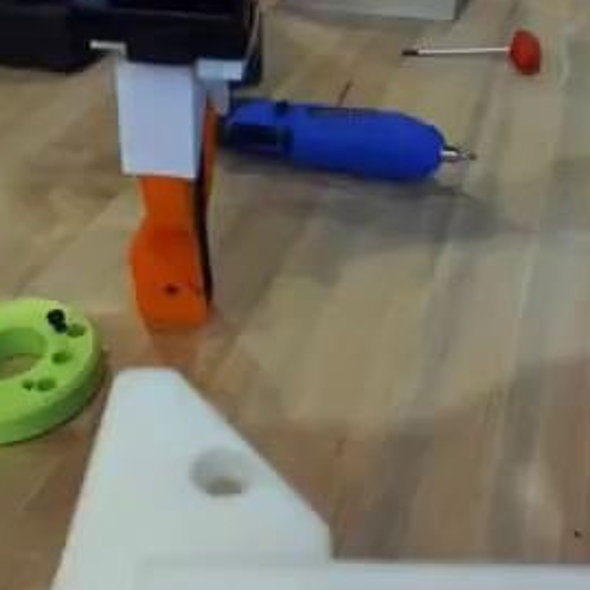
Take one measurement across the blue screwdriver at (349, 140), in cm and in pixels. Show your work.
Actual size ≈ 4.5 cm
Edge pixels: (346, 174), (352, 108)
Size in the image = √((352 - 346)² + (174 - 108)²) = 66 px
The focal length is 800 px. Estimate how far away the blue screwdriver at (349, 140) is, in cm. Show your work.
Depth = focal length × actual size / size in the image = 800 × 4.5 / 66 = 54.5 cm
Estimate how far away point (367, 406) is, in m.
0.390
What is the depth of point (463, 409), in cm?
38.8
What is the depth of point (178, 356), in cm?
42.1
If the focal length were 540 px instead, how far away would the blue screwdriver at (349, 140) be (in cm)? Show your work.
Depth = focal length × actual size / size in the image = 540 × 4.5 / 66 = 36.8 cm
